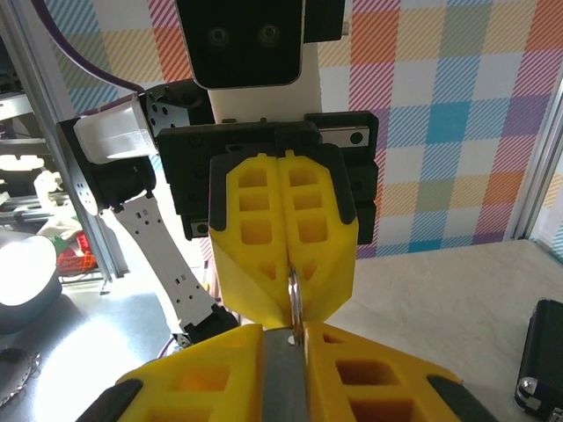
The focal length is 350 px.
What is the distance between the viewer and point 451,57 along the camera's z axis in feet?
2.19

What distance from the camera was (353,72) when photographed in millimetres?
659

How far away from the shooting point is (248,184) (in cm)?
13.0

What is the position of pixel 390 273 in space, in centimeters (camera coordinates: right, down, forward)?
(25.2, 13.8, 77.0)

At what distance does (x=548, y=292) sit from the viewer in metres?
0.69

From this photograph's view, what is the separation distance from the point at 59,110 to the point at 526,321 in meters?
0.95

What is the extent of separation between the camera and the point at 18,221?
3.569 ft

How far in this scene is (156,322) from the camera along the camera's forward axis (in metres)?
0.69

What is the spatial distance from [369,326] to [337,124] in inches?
22.41

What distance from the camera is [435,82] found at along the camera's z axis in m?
0.69

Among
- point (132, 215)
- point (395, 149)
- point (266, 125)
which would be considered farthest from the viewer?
point (395, 149)

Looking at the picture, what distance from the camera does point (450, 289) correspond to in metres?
0.72

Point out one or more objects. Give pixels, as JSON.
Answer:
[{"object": "keyring", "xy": [296, 303]}]

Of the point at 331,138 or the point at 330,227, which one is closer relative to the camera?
the point at 330,227

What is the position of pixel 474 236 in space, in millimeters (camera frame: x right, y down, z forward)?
(520, 65, 906)

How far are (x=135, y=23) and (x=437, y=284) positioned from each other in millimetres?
767

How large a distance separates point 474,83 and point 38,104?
83.4cm

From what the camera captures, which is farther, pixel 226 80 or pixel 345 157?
pixel 345 157
